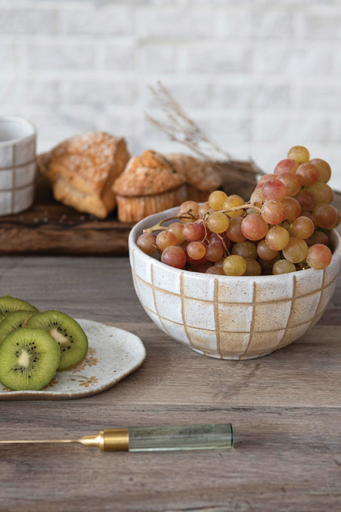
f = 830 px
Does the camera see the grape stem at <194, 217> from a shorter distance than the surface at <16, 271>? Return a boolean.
true
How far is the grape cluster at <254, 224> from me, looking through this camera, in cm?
Roughly 54.2 centimetres.
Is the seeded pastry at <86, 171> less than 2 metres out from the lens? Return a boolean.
true
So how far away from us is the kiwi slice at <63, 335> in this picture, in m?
The camera is 0.577 metres from the kiwi slice at <63, 335>.
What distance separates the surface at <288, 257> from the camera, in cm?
Close to 54.9 centimetres.
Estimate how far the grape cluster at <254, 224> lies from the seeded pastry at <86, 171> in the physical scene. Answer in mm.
That's roughly 356 millimetres.
